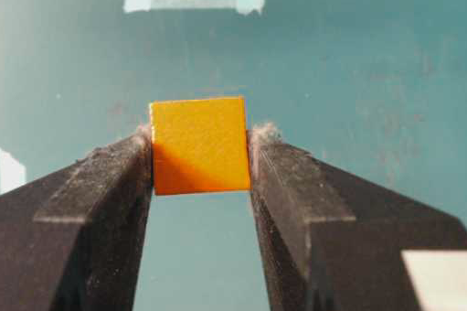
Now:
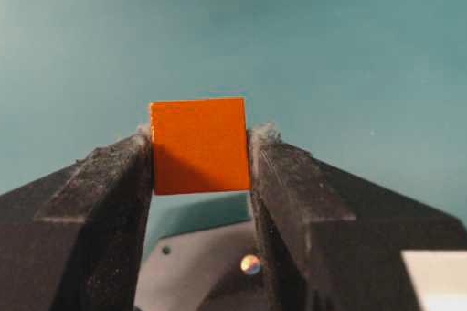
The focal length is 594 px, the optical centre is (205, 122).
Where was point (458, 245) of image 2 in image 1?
on the gripper
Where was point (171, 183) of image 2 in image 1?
moved
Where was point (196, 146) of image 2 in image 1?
moved
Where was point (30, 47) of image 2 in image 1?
out of view
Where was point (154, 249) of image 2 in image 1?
out of view
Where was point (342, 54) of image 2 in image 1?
out of view
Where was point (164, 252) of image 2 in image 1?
out of view
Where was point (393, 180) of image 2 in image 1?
out of view
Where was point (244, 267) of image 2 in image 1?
out of view
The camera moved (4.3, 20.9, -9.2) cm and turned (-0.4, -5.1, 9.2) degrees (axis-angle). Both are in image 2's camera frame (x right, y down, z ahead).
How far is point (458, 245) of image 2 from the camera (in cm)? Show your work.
In image 1: it moves with the camera, so can't triangulate
Estimated depth: about 8.4 cm
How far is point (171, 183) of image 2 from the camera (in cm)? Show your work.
In image 1: it moved, so can't triangulate
Estimated depth: about 15.7 cm
